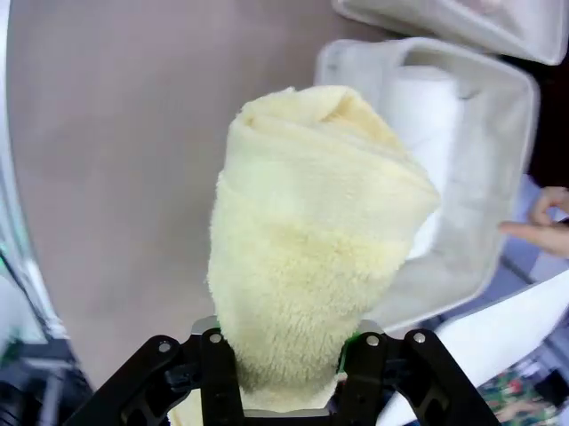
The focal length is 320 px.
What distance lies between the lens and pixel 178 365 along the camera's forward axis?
0.311 ft

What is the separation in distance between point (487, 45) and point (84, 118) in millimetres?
384

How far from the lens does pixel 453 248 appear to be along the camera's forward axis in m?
0.400

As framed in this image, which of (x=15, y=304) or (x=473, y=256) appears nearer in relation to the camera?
(x=473, y=256)

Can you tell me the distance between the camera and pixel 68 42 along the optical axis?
0.697ft

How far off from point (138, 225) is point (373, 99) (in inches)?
10.07

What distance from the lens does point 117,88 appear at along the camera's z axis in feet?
0.817

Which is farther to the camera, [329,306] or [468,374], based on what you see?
[468,374]

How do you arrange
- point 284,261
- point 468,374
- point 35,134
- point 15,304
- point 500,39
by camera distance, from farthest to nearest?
point 468,374, point 15,304, point 35,134, point 500,39, point 284,261

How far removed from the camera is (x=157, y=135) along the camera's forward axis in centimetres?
28.0

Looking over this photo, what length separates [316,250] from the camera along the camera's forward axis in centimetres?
8.9

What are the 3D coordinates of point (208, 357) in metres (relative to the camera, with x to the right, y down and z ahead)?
(-0.025, 0.044, 0.095)

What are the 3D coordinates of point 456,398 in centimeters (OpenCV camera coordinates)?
(4.9, 5.2, 7.4)

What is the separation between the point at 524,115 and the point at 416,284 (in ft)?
0.807

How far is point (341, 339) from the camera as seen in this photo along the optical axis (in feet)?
0.336

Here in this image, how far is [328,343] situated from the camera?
100mm

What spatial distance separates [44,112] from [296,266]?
0.293m

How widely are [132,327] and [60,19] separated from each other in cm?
36.2

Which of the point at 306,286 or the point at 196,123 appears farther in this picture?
the point at 196,123

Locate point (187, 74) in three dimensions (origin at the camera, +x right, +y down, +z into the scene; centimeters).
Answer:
(-9.0, -13.2, 26.5)

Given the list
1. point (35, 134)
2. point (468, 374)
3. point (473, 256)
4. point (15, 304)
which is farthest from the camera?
point (468, 374)

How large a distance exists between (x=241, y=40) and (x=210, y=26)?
0.106 ft

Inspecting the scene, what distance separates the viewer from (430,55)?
24.1cm
